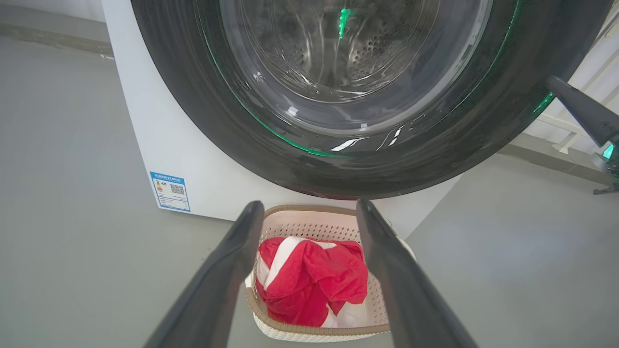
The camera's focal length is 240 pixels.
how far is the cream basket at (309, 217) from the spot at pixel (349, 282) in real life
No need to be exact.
About 0.16 meters apart.

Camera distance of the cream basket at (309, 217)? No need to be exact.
Close to 0.50 meters.

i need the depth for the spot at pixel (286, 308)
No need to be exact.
0.41 meters from the camera.

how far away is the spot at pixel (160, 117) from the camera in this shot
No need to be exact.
Depth: 0.38 meters.

